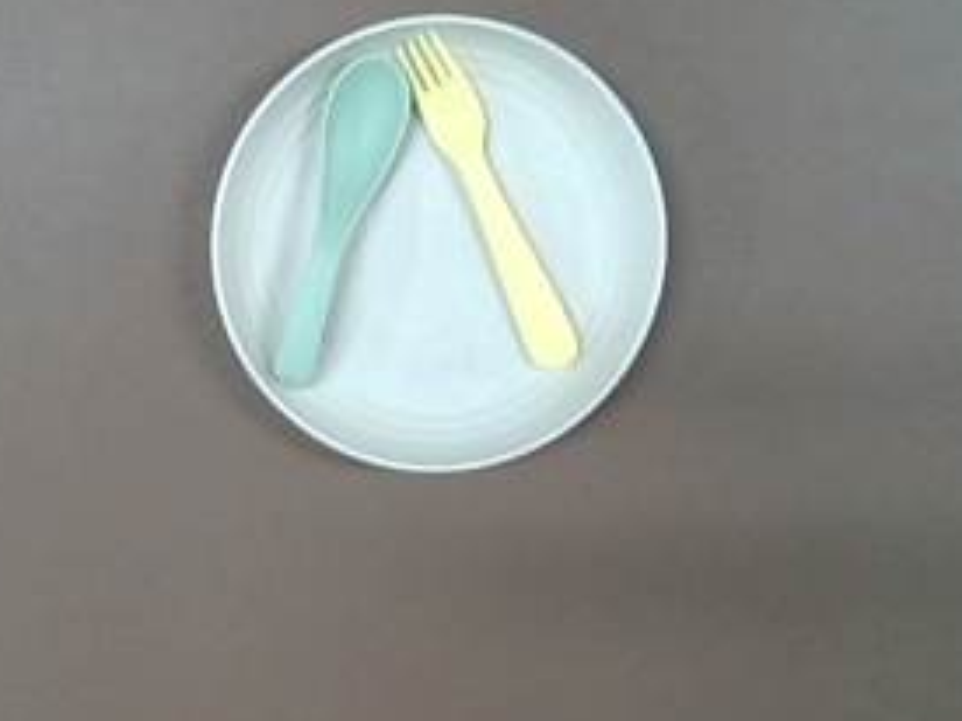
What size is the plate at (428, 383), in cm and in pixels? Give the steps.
Real size ≈ 20.0 cm
Edge pixels: (439, 15), (439, 470)
Apparent size = 470 − 15 = 455 px
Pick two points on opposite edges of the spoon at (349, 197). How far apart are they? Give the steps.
Real size ≈ 14.0 cm
Edge pixels: (314, 374), (377, 62)
Apparent size = √((377 − 314)² + (374 − 62)²) = 318 px
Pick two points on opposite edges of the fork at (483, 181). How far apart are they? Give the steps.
Real size ≈ 16.1 cm
Edge pixels: (417, 33), (567, 365)
Apparent size = √((567 − 417)² + (365 − 33)²) = 364 px
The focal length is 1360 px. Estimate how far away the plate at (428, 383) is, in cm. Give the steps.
Distance from the camera = focal length × real size ÷ apparent size = 1360 × 20.0 ÷ 455 = 59.8 cm
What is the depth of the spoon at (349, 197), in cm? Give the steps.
Distance from the camera = focal length × real size ÷ apparent size = 1360 × 14.0 ÷ 318 = 59.9 cm
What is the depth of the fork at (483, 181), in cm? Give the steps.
Distance from the camera = focal length × real size ÷ apparent size = 1360 × 16.1 ÷ 364 = 60.2 cm
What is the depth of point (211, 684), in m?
0.656
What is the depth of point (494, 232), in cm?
60.5
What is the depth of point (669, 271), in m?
0.617
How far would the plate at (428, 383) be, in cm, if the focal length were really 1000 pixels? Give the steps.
Distance from the camera = focal length × real size ÷ apparent size = 1000 × 20.0 ÷ 455 = 44.0 cm
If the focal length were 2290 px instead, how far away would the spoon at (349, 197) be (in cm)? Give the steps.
Distance from the camera = focal length × real size ÷ apparent size = 2290 × 14.0 ÷ 318 = 100.8 cm
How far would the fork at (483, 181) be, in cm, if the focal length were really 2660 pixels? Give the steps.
Distance from the camera = focal length × real size ÷ apparent size = 2660 × 16.1 ÷ 364 = 117.7 cm
